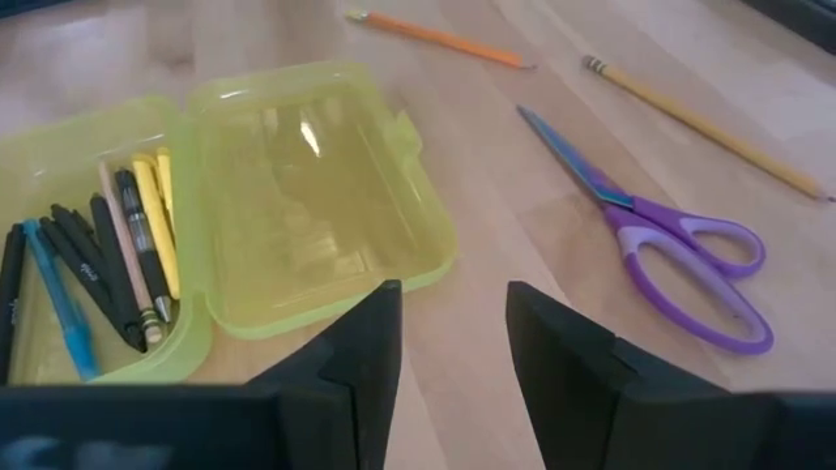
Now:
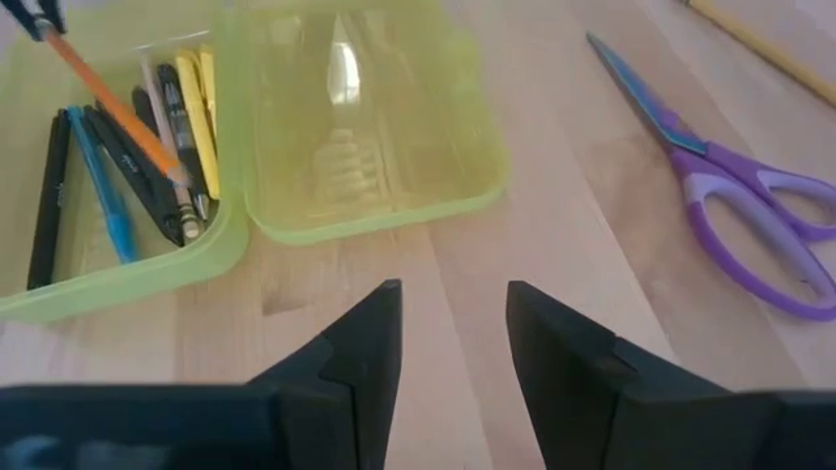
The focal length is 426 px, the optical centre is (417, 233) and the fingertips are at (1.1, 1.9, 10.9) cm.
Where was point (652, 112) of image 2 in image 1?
[582, 173]
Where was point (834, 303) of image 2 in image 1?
[763, 336]
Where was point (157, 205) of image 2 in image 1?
[118, 313]
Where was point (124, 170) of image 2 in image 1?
[83, 279]
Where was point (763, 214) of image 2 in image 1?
[690, 259]
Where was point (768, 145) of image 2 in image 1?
[686, 193]
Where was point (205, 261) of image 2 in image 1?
[169, 367]
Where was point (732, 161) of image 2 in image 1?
[656, 212]
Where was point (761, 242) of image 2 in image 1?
[694, 286]
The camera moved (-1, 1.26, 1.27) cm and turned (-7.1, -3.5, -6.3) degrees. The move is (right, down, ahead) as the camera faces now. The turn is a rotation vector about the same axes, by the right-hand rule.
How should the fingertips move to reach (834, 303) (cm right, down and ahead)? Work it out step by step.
In image 1: (763, 336)
Lens distortion: small
With the camera's turn undone = (763, 336) rotated by (7.1, 3.5, 6.3) degrees = (787, 325)
Disparity in x = 787 − 834 = -47 px
Pixels from centre = 787 − 417 = 370 px
Depth = (focal length × move right − pixels from centre × move ahead) ÷ disparity = (426 × (-1) − 370 × 1.27) ÷ (-47) = (-426 − 469.9) ÷ (-47) = -895.9 ÷ (-47) = 19.1 cm
Right of the camera ≈ 18.9 cm
Down from the camera ≈ 3.2 cm
Offset = (right, down, depth) − fingertips = (18.9, 3.2, 19.1) − (1.1, 1.9, 10.9) = (17.8, 1.3, 8.2) cm
Between the fingers? no
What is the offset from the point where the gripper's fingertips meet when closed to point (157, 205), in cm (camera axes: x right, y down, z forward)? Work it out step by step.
In image 1: (118, 313)
Lens distortion: small
With the camera's turn undone = (118, 313) rotated by (7.1, 3.5, 6.3) degrees = (154, 227)
Disparity in y = 227 − 205 = 22 px
Pixels from centre = 227 − 233 = -6 px
Depth = (focal length × move down − pixels from centre × move ahead) ÷ disparity = (426 × 1.26 − (-6) × 1.27) ÷ 22 = (536.76 − (-7.62)) ÷ 22 = 544.38 ÷ 22 = 24.7 cm
Right of the camera ≈ -15.2 cm
Down from the camera ≈ -1.6 cm
Offset = (right, down, depth) − fingertips = (-15.2, -1.6, 24.7) − (1.1, 1.9, 10.9) = (-16.3, -3.5, 13.8) cm
Between the fingers? no
